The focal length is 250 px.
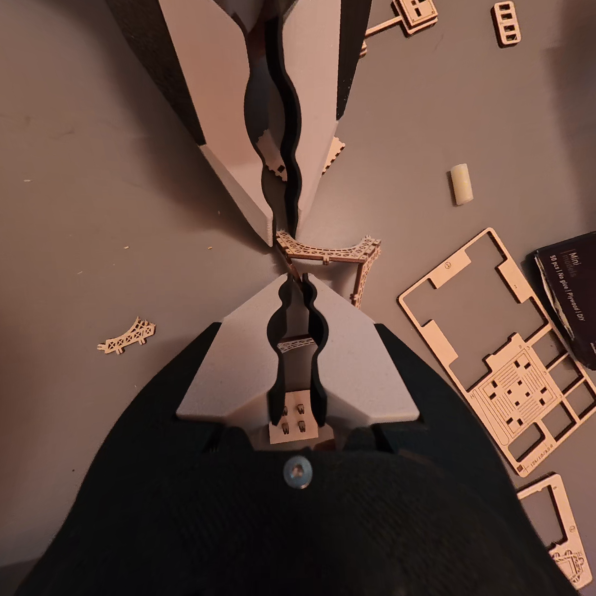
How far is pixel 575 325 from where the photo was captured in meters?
0.177

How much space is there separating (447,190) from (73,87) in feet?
0.812

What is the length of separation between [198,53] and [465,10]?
0.724 feet

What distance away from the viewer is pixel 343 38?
101 mm

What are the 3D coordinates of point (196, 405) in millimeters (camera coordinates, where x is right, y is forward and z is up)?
(-27, 66, -28)

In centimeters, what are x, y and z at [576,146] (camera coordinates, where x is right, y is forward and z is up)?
(21.5, 19.3, 11.7)

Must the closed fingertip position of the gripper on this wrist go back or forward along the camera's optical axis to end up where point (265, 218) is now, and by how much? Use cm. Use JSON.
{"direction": "back", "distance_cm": 2.1}

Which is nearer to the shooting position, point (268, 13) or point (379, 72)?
point (268, 13)

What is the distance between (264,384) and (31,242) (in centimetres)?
17.3

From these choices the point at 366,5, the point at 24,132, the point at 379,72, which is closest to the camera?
the point at 366,5

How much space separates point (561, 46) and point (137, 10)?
0.295m

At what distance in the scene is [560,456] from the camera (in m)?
0.192

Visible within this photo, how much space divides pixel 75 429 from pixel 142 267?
0.339 feet

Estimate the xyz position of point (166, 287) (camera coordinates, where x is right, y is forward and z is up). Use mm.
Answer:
(-82, 155, 7)

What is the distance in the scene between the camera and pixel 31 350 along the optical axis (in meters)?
0.145

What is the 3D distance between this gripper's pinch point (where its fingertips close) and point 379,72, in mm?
154

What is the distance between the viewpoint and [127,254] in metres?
0.152

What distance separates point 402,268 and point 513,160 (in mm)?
120

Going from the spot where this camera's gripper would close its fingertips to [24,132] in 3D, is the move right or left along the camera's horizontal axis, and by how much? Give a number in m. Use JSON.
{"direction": "left", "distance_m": 0.158}

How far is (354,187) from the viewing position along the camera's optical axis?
0.171 metres

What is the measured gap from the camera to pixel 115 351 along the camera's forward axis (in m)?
0.152

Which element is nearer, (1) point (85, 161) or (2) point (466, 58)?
(1) point (85, 161)

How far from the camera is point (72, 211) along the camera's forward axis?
0.148 metres

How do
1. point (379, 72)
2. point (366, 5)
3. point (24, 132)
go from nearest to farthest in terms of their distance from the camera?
point (366, 5)
point (24, 132)
point (379, 72)

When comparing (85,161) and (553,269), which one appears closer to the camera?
(85,161)

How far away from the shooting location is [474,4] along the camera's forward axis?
7.16 inches

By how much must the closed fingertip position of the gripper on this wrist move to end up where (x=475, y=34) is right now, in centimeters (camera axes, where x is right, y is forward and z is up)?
(12.9, 2.9, 17.7)
